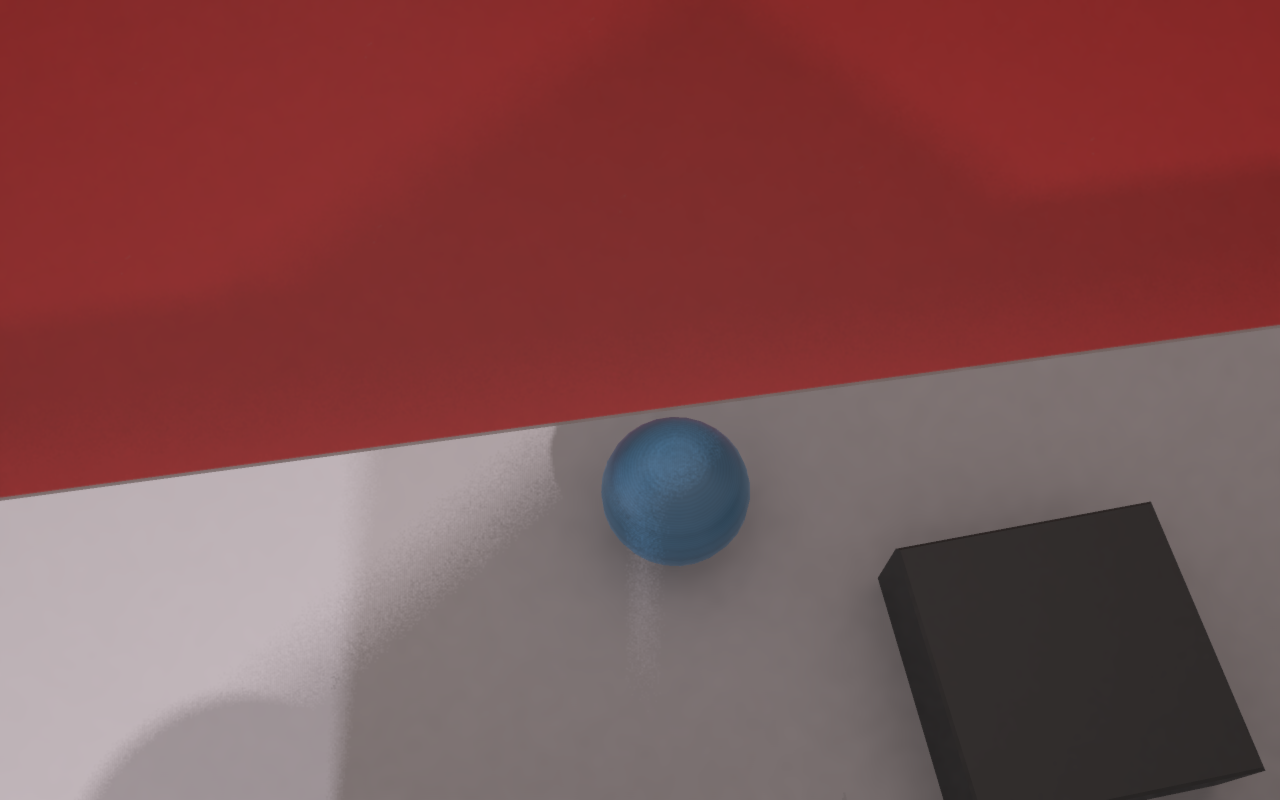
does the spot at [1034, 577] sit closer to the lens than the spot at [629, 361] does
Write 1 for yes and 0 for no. 1
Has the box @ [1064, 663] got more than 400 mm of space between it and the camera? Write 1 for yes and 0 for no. 0
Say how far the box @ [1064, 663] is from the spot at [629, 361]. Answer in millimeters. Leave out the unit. 789
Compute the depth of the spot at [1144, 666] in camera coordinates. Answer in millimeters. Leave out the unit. 268
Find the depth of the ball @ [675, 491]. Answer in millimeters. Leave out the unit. 276
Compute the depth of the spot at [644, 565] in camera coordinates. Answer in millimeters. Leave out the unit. 308
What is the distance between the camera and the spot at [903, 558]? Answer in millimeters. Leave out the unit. 281
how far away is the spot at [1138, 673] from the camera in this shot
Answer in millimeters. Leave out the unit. 268
